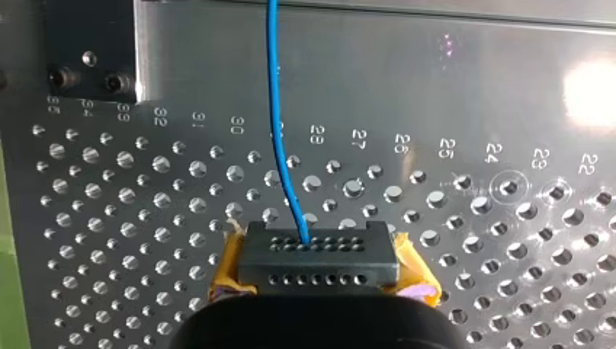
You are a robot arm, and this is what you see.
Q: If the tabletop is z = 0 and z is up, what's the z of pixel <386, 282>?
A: ~10.4cm
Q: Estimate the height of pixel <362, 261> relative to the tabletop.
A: ~10.4cm
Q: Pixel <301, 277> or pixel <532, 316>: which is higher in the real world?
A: Pixel <301, 277>
